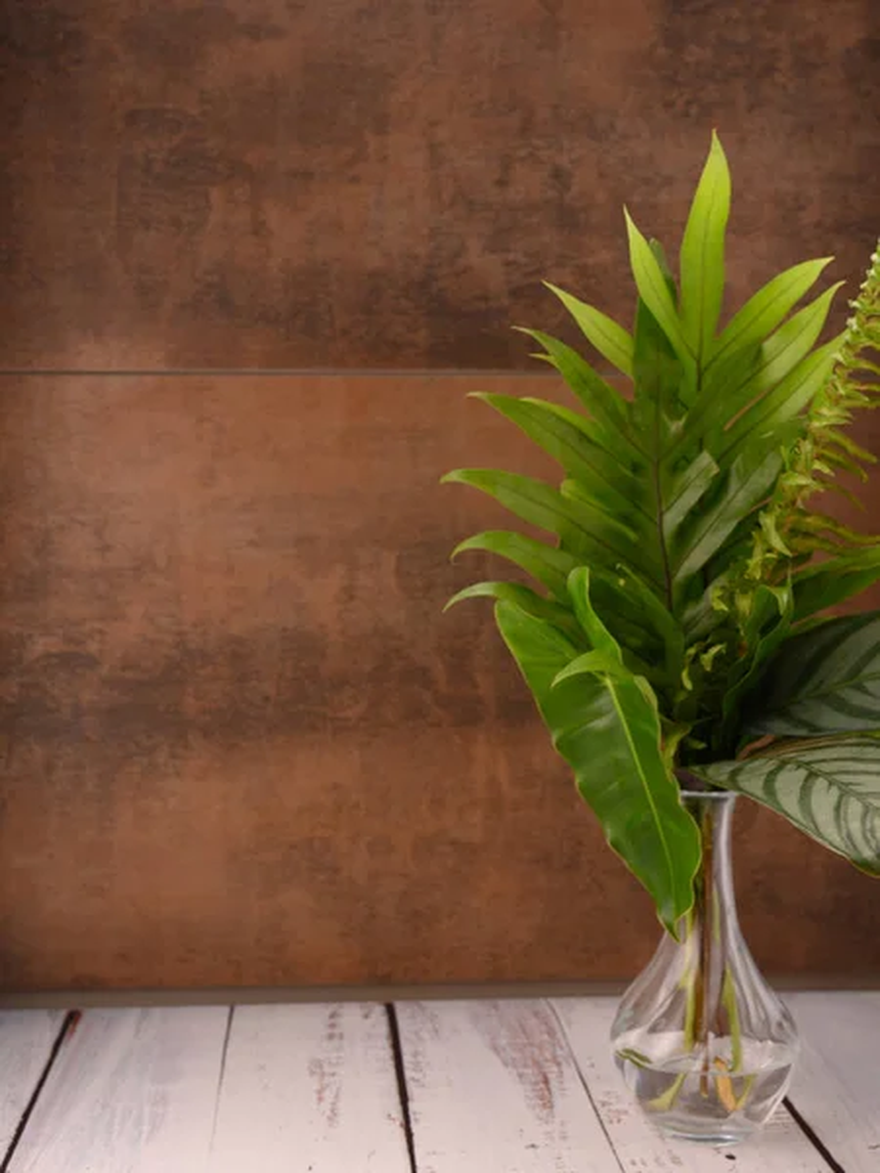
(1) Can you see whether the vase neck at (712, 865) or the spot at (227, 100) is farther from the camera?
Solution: spot at (227, 100)
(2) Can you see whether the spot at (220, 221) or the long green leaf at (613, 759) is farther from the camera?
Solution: spot at (220, 221)
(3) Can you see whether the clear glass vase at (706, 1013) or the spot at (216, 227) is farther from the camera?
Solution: spot at (216, 227)
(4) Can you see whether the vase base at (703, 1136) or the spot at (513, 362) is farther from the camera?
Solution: spot at (513, 362)
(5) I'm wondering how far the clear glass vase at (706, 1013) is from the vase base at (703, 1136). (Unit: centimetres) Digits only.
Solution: 7.5
